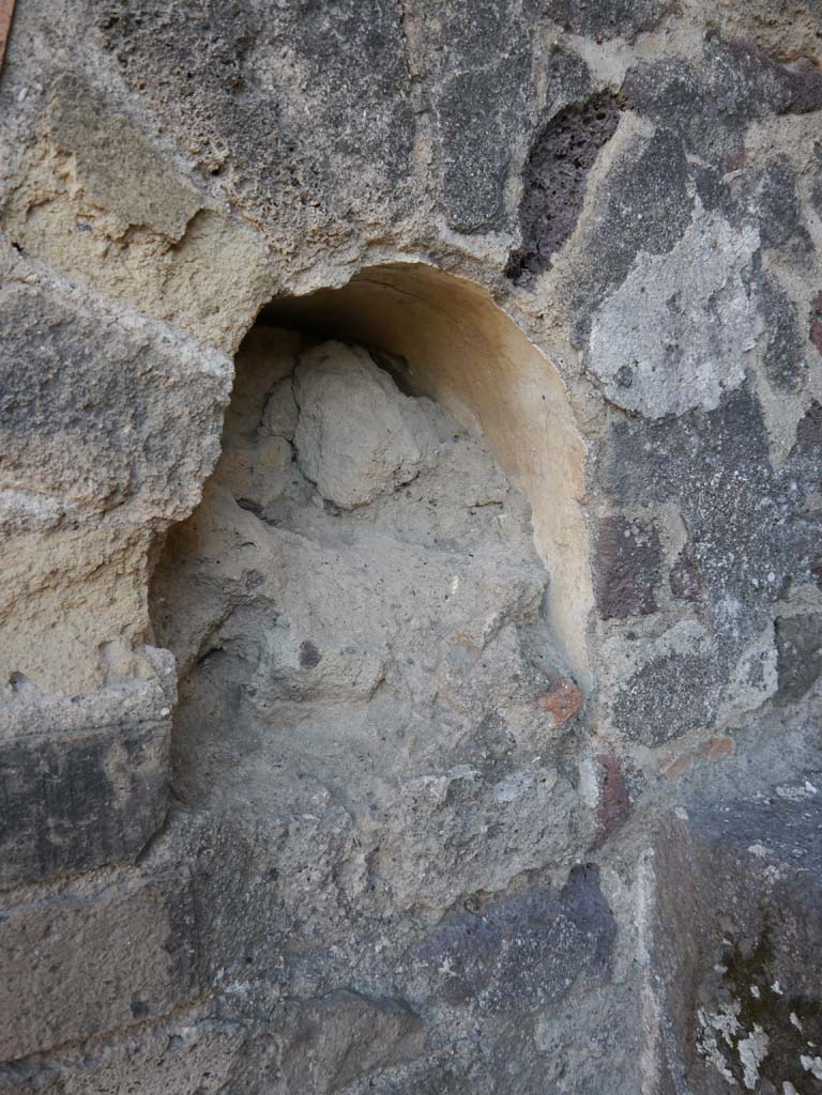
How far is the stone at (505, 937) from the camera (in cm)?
92.5
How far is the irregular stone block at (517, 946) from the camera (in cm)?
92.5
